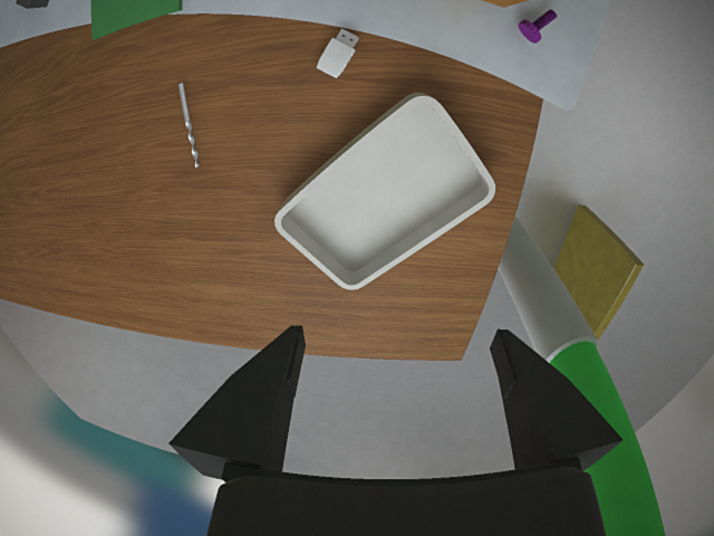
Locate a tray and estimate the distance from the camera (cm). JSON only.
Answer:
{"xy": [386, 193], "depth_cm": 25.6}

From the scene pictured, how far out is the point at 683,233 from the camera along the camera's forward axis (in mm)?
1210

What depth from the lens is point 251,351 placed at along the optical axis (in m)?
1.874

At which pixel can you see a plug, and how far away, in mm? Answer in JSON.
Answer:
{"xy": [338, 54], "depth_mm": 186}

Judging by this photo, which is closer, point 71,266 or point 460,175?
point 460,175

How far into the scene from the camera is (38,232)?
0.290 m

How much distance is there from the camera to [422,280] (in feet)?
1.023

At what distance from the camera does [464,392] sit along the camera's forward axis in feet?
6.834

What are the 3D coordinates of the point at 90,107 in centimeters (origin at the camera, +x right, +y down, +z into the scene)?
(-25.4, -15.3, 20.4)

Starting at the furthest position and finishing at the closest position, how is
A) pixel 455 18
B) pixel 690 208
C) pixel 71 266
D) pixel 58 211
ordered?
1. pixel 690 208
2. pixel 71 266
3. pixel 58 211
4. pixel 455 18

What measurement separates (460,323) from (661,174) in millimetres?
1649

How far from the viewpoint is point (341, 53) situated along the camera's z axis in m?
0.186

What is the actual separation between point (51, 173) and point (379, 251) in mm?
391

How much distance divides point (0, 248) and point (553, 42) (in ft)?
2.637

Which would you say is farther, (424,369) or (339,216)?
(424,369)

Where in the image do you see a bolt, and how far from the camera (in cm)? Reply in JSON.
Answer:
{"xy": [533, 28], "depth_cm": 15.3}

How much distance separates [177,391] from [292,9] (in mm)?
2900

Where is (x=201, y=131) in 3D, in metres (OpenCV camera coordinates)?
(-0.129, -0.113, 0.227)

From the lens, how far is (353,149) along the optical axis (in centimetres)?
21.4

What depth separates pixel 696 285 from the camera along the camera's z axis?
4.700ft
